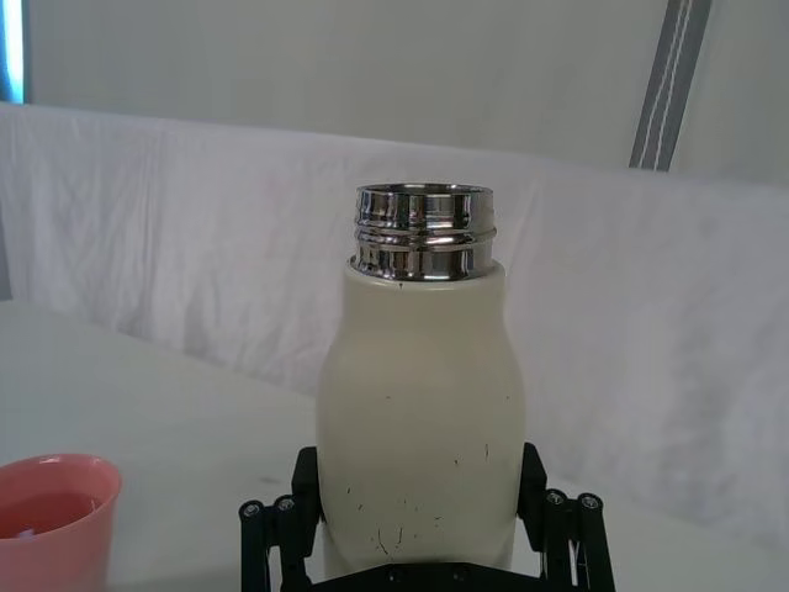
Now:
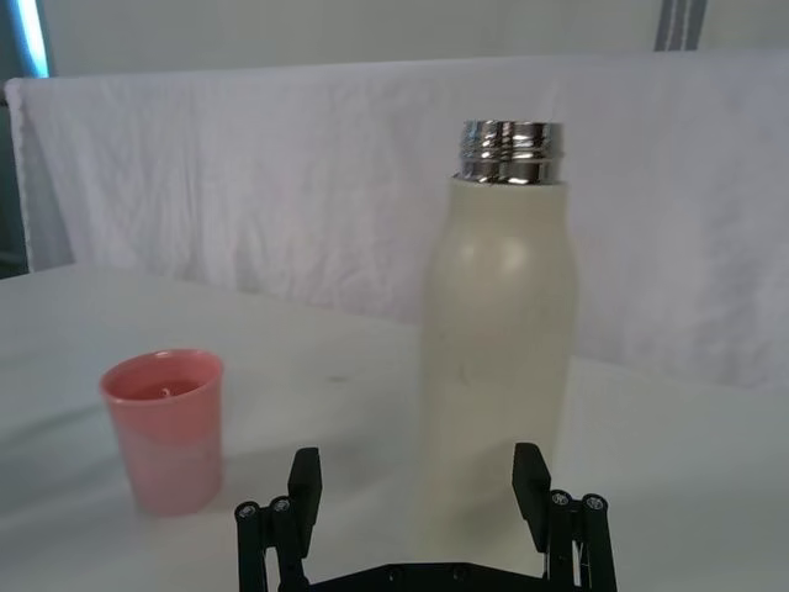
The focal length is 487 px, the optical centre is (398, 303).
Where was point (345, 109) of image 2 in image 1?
[320, 179]
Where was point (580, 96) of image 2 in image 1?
[558, 201]
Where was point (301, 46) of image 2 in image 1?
[286, 107]
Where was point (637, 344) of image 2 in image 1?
[599, 460]
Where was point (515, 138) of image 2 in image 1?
moved
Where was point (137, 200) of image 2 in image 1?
[89, 240]
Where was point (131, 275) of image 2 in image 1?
[68, 320]
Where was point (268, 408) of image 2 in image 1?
[182, 515]
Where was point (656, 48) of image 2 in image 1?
[632, 158]
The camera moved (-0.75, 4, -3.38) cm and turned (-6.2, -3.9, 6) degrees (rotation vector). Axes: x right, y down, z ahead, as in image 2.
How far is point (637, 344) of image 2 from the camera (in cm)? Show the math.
Same point in image 1: (599, 460)
Lens distortion: small
Corrected for the turn = (599, 460) rotated by (6.2, 3.9, -6) degrees = (646, 384)
Parallax in y = 384 - 344 = 40 px
Pixels from centre = 384 - 303 = 81 px
Depth = (focal length * move down - pixels from centre * move ahead) / parallax = (487 * 4 - 81 * (-3.38)) / 40 = (1948 - (-273.78)) / 40 = 2221.78 / 40 = 55.5 cm
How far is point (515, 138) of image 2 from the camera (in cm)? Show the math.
Same point in image 1: it moved, so can't triangulate
Depth by eye ~ 17.3 cm
